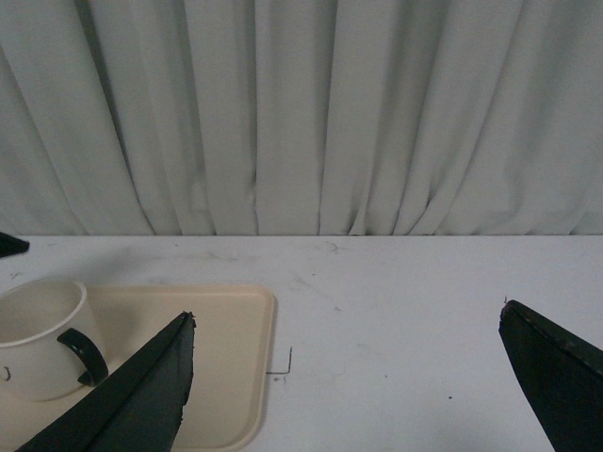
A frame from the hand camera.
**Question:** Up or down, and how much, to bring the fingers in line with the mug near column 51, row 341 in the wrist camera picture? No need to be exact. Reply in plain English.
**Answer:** Move 18 cm down.

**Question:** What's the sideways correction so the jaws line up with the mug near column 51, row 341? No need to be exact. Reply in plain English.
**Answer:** Should be 23 cm to the left.

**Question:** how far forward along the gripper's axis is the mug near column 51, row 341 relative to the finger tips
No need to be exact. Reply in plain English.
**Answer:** About 16 cm.

